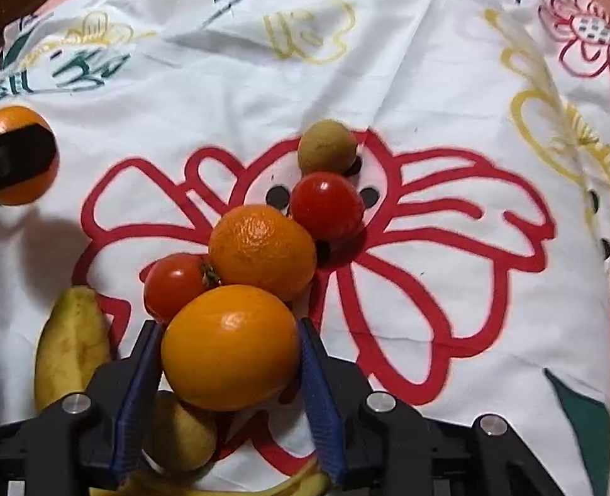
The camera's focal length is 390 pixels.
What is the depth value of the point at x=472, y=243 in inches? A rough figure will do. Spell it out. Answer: five inches
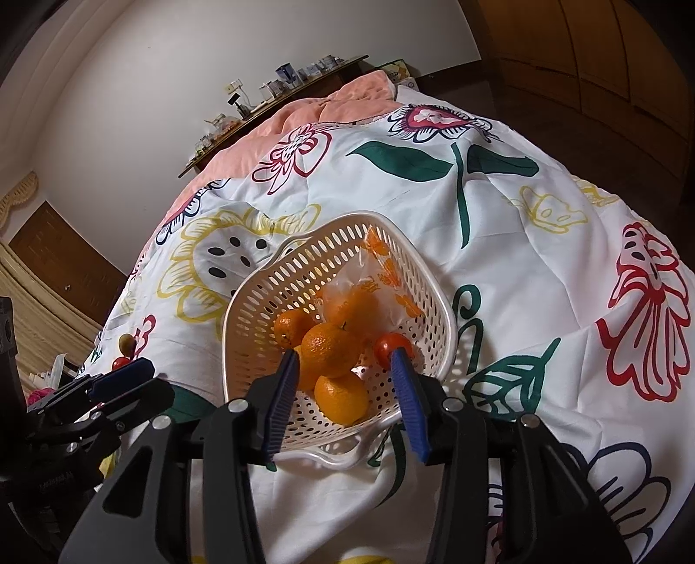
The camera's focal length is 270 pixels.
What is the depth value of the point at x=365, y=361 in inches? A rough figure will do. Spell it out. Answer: eight inches
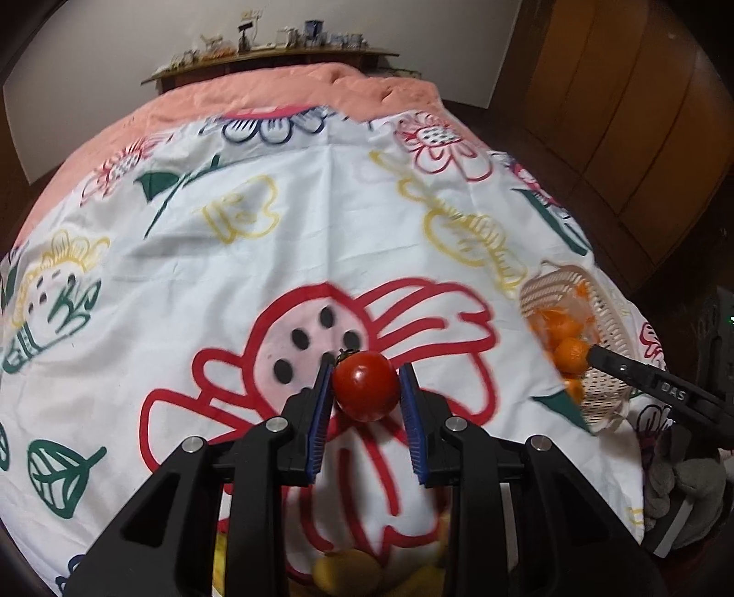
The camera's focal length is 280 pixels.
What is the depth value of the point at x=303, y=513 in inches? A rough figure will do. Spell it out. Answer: four inches
